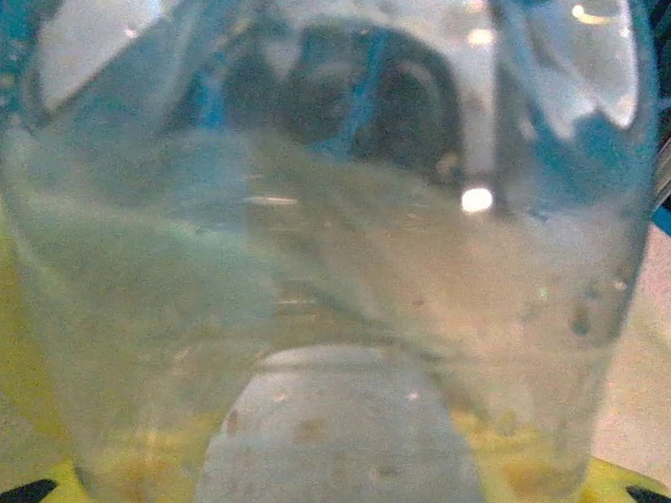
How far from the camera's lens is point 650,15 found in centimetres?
44.8

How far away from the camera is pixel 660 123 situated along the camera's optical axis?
0.610 m

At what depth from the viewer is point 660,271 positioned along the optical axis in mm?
590

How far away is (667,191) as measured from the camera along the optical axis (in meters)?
0.692

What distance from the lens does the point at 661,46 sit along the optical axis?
1.612 feet

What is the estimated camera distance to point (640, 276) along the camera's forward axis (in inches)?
22.57

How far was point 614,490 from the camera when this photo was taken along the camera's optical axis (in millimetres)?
61

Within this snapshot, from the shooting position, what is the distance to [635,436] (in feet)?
1.368

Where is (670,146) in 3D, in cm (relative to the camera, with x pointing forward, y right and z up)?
(65.2, 46.2, 14.5)

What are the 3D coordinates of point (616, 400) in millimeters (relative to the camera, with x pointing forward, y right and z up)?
(442, 266, -141)

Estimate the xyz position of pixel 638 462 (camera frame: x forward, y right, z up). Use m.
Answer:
(0.401, 0.261, -0.181)

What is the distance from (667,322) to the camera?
52.8cm
